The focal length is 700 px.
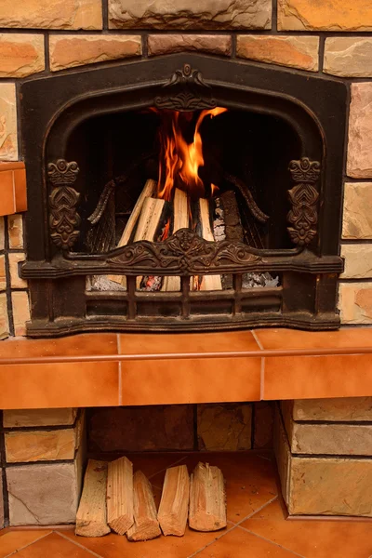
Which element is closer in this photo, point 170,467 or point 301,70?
point 301,70

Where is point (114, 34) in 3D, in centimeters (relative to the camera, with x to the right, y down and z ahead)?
(-17, -57, 164)

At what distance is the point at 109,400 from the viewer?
5.57ft

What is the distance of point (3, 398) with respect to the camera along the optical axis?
65.9 inches

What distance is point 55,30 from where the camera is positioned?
1631 mm

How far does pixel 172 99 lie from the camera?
168 cm

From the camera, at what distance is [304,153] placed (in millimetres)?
1736

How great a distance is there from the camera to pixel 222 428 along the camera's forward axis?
216 cm

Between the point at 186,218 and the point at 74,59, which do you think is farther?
the point at 186,218

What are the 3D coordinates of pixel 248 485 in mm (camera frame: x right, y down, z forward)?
(183, 603, 2037)

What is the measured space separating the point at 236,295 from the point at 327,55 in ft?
2.07

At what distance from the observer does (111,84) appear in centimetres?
166

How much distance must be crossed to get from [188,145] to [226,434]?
0.89 m

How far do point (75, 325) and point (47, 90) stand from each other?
582 mm

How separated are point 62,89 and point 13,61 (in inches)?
5.1

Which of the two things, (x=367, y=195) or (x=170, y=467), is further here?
(x=170, y=467)

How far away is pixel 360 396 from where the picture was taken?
177cm

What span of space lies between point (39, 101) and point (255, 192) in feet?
2.29

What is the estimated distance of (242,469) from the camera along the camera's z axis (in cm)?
212

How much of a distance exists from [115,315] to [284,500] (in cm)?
70

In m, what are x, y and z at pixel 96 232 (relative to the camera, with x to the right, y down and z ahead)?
(-0.26, -0.13, 2.01)
